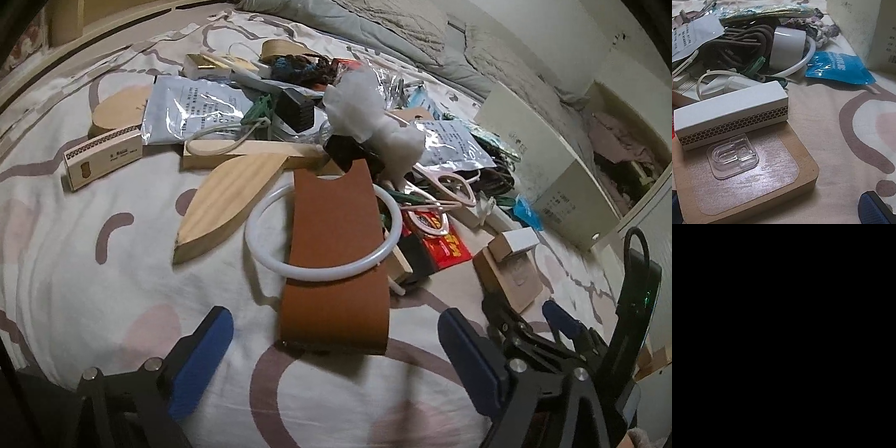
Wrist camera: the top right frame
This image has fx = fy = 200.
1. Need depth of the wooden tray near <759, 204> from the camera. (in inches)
3.3
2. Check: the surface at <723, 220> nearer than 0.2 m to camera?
Yes
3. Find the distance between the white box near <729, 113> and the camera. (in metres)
0.101
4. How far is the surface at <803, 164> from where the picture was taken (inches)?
3.9
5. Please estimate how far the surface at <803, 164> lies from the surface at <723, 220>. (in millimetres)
48
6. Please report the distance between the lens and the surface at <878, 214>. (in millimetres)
76
